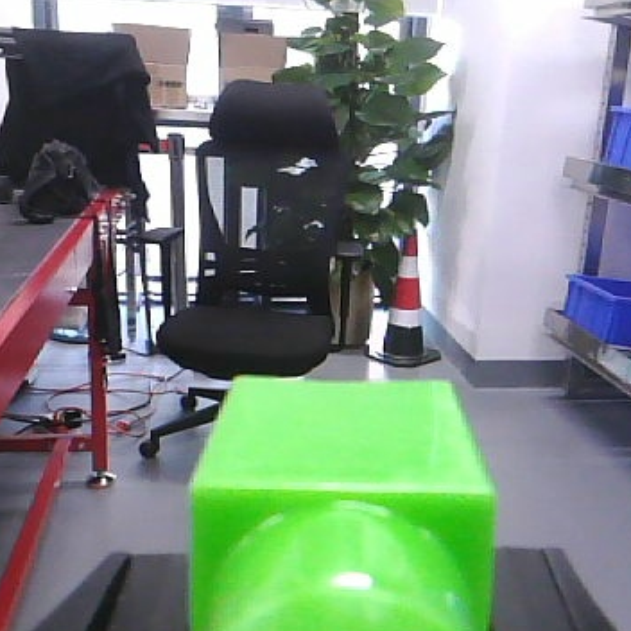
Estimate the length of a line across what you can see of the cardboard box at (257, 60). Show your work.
Real span ≈ 23.8 cm
Edges: (221, 60), (285, 60)
Span in the image = 285 − 221 = 64 px
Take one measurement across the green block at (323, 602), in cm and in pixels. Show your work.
Real span ≈ 2.9 cm
Edges: (192, 602), (490, 602)
Span in the image = 490 − 192 = 298 px
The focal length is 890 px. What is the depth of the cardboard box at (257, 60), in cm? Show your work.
Depth = focal length × real span ÷ span in the image = 890 × 23.8 ÷ 64 = 331.0 cm
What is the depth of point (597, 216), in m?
2.990
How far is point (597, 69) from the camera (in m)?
2.879
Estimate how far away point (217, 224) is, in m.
2.706
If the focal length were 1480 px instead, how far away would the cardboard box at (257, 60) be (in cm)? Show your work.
Depth = focal length × real span ÷ span in the image = 1480 × 23.8 ÷ 64 = 550.4 cm
